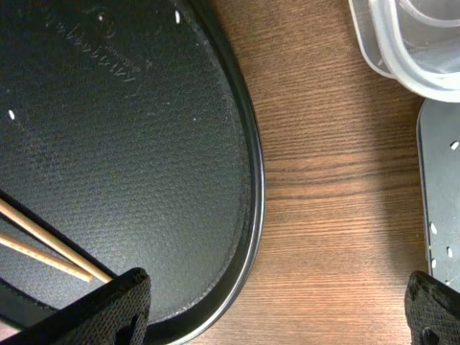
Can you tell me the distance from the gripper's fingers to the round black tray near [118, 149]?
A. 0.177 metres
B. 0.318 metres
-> A
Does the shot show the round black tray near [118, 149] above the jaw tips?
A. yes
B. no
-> A
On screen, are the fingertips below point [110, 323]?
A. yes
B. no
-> B
